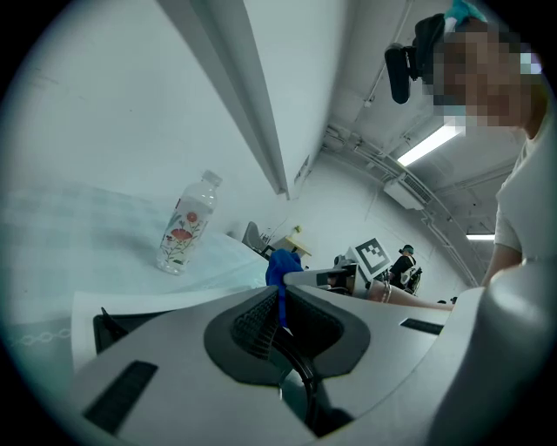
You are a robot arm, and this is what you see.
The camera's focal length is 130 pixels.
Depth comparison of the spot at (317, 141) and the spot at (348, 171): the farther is the spot at (348, 171).
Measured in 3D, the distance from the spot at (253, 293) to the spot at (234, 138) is 0.9 m.
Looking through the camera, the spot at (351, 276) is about 0.2 m away.
